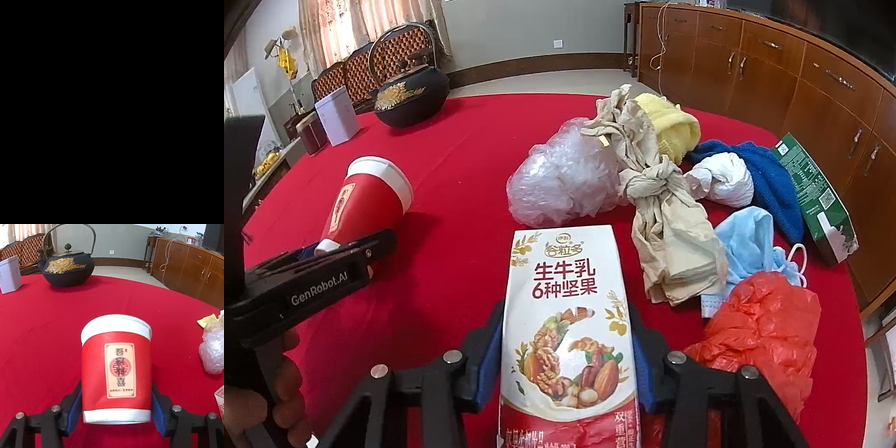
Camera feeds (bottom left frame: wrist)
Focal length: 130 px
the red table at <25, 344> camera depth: 0.17 meters
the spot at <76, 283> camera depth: 0.32 meters
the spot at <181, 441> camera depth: 0.04 meters
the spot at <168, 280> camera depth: 1.61 meters
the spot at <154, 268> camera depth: 1.89 meters
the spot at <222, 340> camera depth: 0.14 meters
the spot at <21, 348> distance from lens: 0.16 meters
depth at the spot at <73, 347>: 0.17 meters
